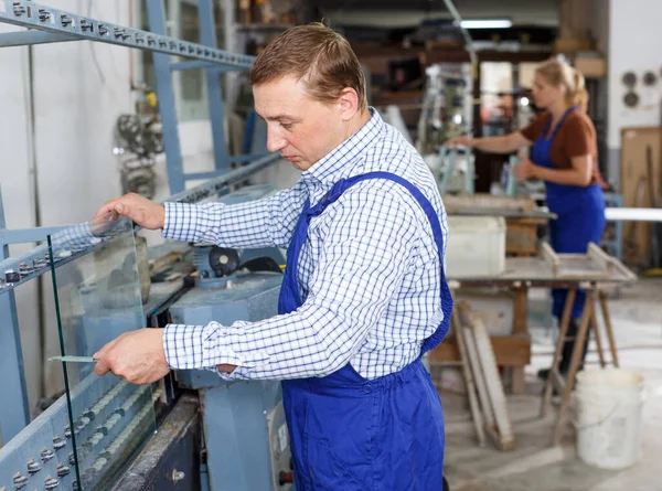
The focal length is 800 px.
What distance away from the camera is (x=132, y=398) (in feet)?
5.46

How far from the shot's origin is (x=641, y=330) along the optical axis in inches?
202

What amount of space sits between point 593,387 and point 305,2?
23.1 feet

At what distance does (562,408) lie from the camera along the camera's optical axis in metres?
3.42

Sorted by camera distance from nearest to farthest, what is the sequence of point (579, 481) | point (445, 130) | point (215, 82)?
1. point (579, 481)
2. point (215, 82)
3. point (445, 130)

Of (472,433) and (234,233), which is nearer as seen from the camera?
(234,233)

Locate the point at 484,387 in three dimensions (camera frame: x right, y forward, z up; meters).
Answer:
(0.67, 3.52, -0.62)

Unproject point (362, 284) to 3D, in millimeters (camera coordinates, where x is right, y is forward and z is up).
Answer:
(48, 1238, -59)

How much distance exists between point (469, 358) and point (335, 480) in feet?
7.33

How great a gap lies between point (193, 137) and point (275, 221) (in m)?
3.48

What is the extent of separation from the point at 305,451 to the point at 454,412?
2397 millimetres

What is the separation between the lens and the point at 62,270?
4.64 feet

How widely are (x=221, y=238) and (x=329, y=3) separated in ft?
29.7

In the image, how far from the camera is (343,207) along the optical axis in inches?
52.0

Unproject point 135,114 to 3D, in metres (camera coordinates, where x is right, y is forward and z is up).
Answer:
(-0.93, 3.83, 0.63)

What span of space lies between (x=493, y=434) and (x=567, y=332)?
0.76 meters

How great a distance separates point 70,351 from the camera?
4.71 ft

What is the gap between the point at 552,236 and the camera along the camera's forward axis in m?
4.13

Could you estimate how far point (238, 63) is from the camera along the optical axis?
10.3ft

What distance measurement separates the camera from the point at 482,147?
4.55 m

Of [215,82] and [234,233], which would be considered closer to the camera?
[234,233]

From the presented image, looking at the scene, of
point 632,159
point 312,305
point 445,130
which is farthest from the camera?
point 632,159
